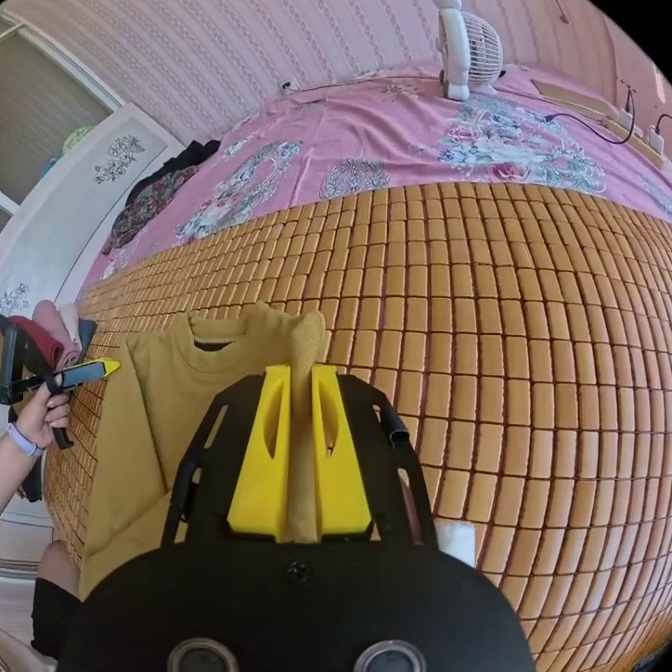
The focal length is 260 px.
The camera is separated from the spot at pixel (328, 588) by 3.6 centimeters.
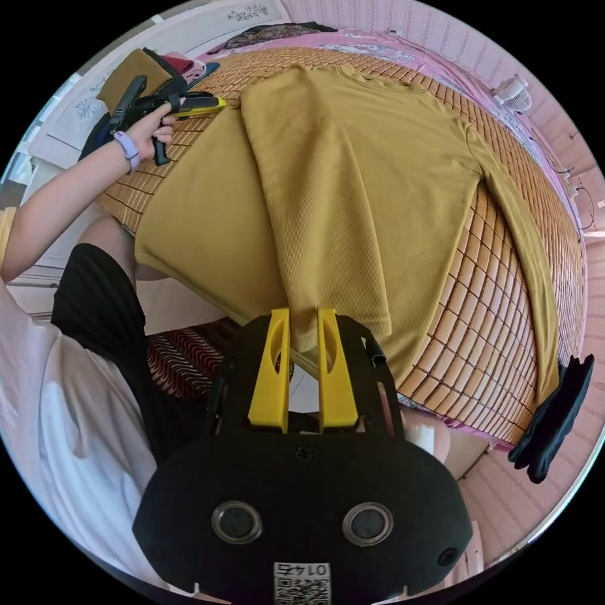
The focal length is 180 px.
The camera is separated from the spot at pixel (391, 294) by 17.4 centimeters.
